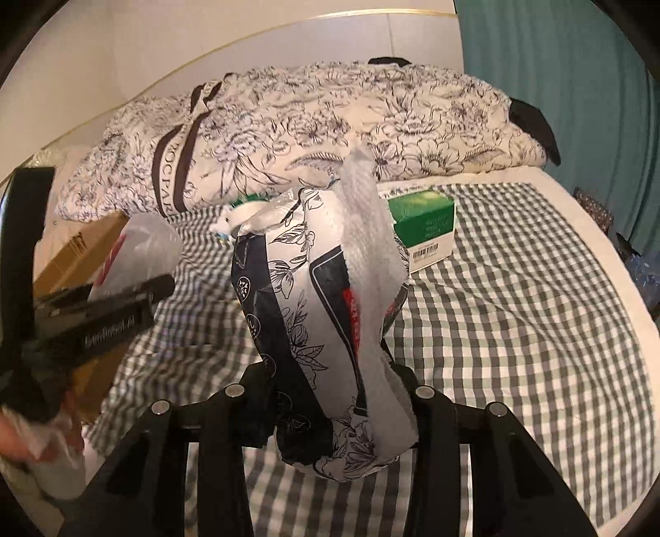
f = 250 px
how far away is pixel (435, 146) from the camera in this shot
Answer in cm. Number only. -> 43.6
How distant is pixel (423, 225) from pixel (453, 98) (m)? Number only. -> 0.479
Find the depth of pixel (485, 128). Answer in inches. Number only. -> 17.3
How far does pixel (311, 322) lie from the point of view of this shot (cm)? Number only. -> 8.0
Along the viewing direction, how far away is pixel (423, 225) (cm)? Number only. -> 25.3
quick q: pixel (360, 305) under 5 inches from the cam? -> yes
